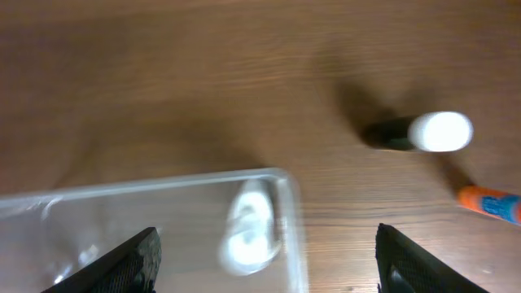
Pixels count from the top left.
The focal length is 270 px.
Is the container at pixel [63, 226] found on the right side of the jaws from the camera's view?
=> no
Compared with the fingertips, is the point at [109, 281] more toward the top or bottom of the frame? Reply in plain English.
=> The point at [109, 281] is nearer the bottom of the frame than the fingertips.
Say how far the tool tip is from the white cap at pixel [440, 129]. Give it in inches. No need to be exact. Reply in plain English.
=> The straight-line distance between the gripper tips and the white cap at pixel [440, 129] is 7 inches.
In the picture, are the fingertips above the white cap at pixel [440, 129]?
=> No.
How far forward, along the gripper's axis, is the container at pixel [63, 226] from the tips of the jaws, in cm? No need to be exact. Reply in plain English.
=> The fingertips would draw even with the container at pixel [63, 226] after a forward move of 18 centimeters.
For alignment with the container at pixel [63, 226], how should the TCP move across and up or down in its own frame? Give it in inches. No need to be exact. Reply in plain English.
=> The alignment correction needed for the container at pixel [63, 226] in the gripper's own frame is 9 inches left and 6 inches down.
